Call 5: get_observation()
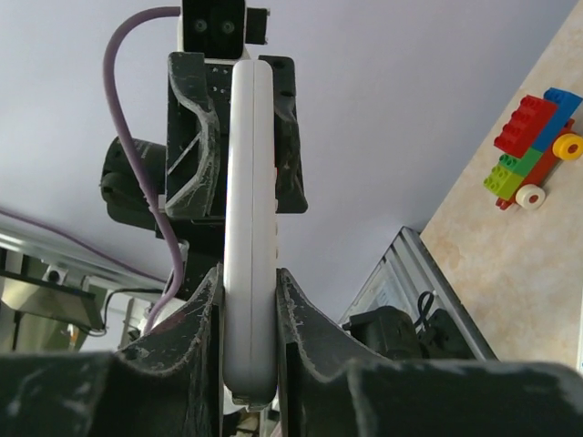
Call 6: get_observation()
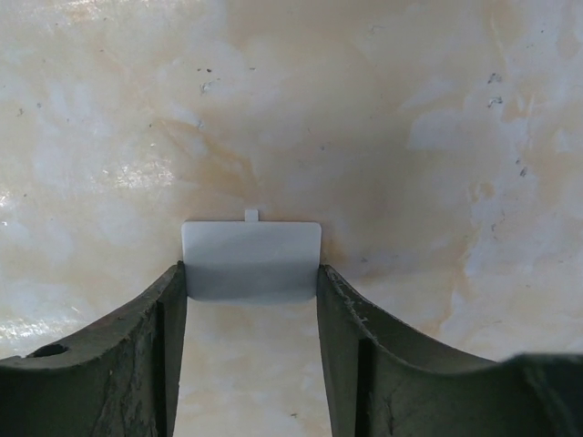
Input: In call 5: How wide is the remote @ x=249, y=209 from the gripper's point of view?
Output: 0.016m
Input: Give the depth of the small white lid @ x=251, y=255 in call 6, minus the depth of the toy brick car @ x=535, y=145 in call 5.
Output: -0.287m
